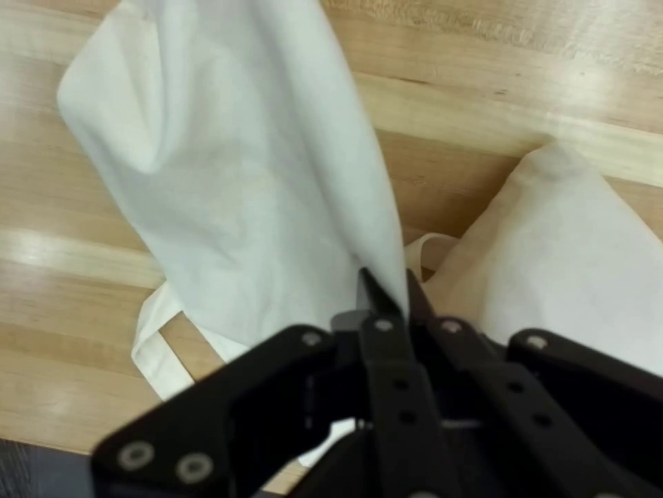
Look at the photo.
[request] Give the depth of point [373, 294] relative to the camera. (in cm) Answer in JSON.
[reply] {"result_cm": 15}
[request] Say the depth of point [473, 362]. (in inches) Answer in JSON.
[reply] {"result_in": 4}
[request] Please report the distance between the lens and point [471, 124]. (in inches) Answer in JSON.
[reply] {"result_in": 11}
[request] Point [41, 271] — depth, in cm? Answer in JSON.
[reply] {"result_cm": 32}
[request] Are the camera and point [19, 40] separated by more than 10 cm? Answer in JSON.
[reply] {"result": true}
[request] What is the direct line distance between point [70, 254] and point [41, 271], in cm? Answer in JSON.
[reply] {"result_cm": 3}
